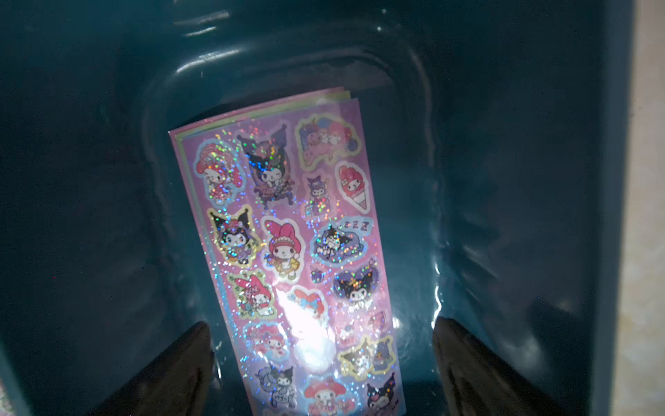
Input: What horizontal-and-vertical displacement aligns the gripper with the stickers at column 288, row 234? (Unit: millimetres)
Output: 20 mm left, 18 mm up
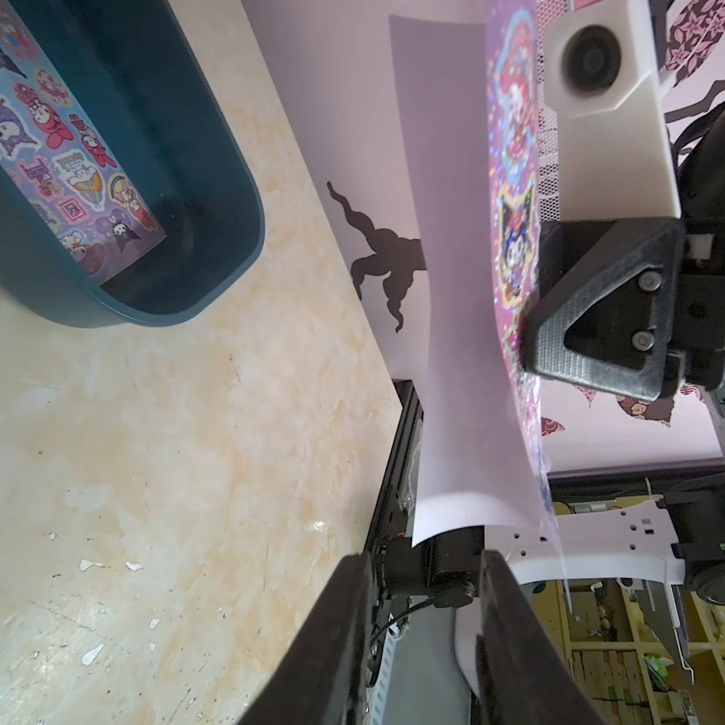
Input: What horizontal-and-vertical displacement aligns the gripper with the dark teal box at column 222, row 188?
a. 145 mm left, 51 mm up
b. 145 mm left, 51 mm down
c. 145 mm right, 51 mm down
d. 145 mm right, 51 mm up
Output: a.
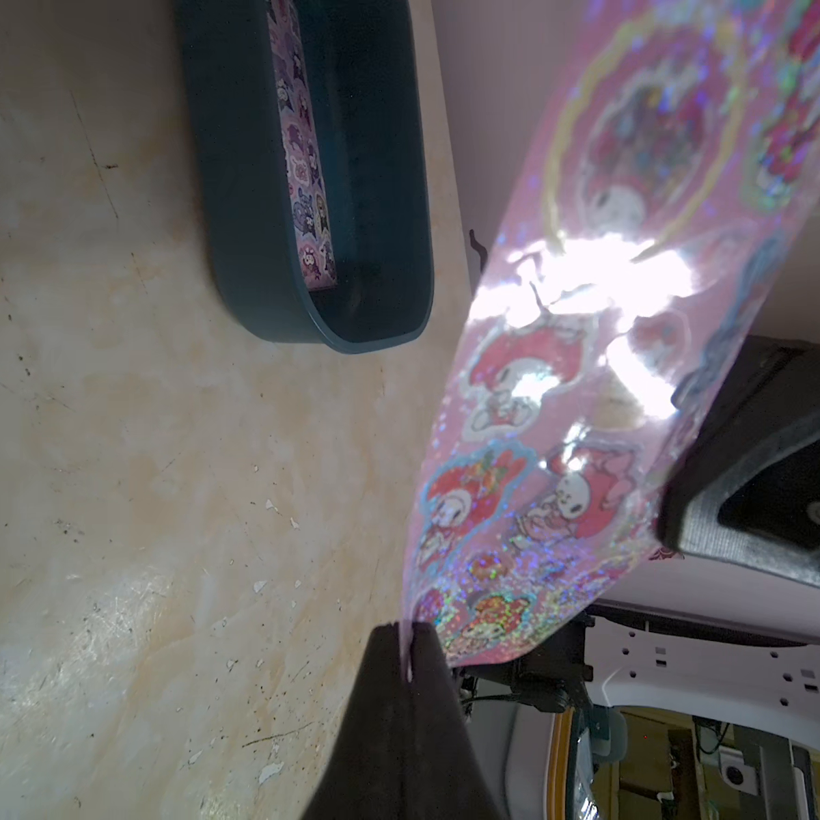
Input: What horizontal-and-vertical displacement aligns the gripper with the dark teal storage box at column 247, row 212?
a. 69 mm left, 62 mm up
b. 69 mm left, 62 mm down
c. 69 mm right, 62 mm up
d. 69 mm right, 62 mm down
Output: a.
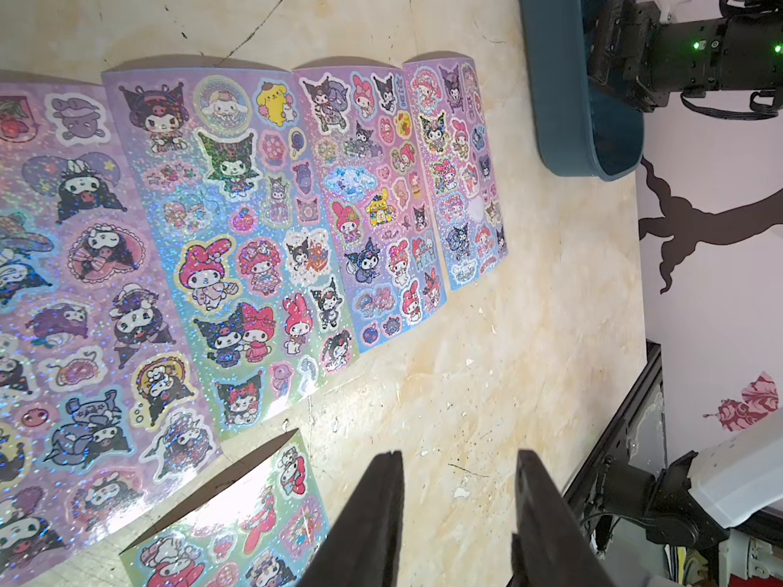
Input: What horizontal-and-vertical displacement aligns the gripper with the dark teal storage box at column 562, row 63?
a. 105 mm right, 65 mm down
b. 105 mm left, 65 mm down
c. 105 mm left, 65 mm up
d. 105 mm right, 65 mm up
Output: d.
